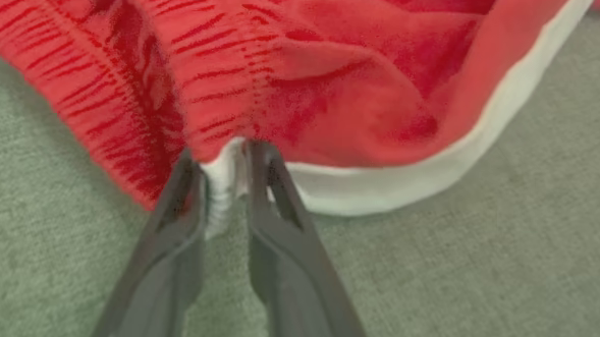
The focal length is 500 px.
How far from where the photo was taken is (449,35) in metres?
0.147

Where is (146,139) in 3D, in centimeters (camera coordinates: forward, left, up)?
(10.9, 3.5, 0.6)

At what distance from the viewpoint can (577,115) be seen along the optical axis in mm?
187

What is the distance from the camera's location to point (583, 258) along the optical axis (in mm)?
158

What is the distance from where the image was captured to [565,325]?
145 millimetres

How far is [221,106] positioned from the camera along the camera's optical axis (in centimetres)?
10.0

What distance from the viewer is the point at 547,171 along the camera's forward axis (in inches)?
6.60

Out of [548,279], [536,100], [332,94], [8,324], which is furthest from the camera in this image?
[536,100]

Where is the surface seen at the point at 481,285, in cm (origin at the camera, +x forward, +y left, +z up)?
(13.8, -4.6, -3.0)

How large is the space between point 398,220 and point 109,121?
0.078 m

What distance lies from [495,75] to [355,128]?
0.149 ft

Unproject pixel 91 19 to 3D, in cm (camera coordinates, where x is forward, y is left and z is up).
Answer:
(11.3, 5.1, 3.6)

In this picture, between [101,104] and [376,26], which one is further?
[376,26]

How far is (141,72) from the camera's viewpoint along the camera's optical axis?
0.363ft

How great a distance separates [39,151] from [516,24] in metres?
0.130

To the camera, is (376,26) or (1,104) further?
(376,26)

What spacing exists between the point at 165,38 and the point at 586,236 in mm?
137

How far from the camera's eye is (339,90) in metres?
0.115

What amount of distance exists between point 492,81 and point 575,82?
0.081m

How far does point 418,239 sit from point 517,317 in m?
0.032

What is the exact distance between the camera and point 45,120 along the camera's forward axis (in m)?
0.110

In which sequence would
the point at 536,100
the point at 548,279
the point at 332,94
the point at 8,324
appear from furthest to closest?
the point at 536,100 > the point at 548,279 > the point at 332,94 > the point at 8,324

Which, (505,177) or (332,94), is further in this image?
(505,177)
